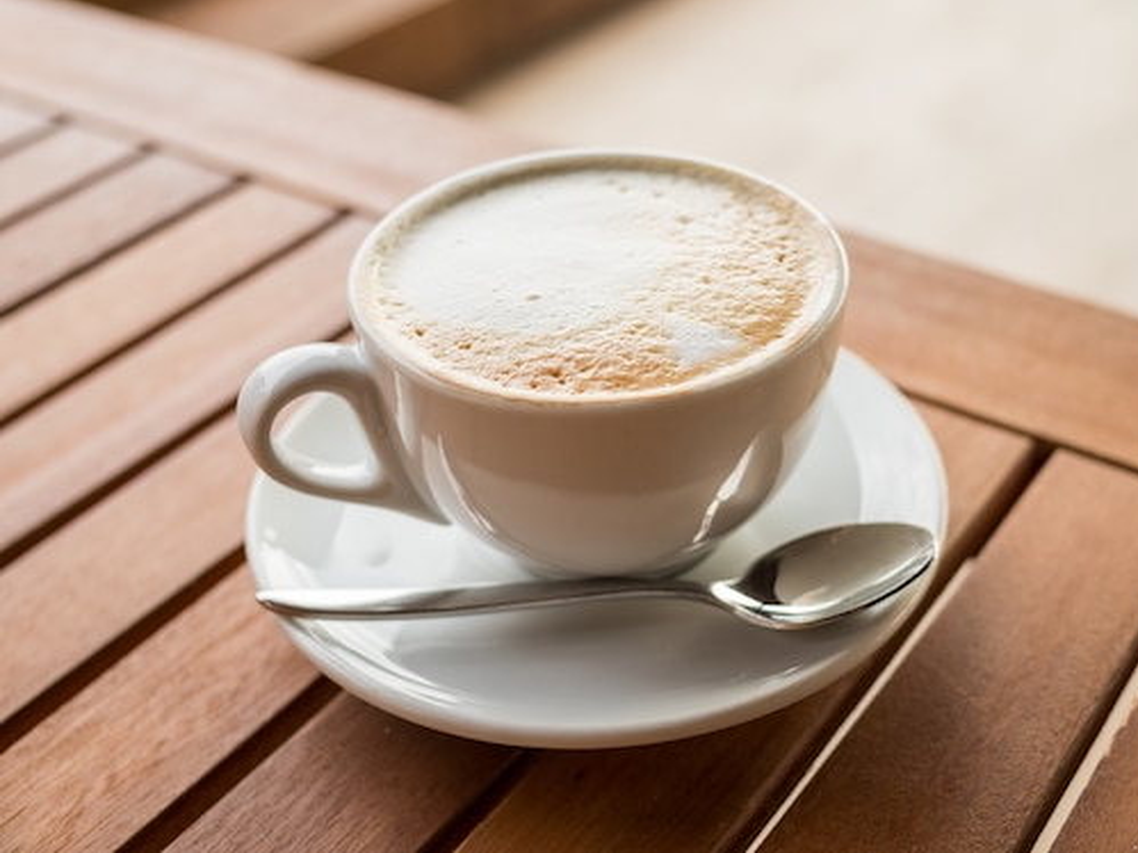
The white coffee cup is roughly 8.8 cm across.
At its longest, the white coffee cup measures roughly 12.6 cm.
Measured end to end, the metal spoon is approximately 13.9 cm.
Measured in 3D, the distance from the white saucer at (596, 639) to the white coffee cup at (575, 356) is 6.0 cm.
Lengthwise, the white saucer comes in at around 13.8 cm.
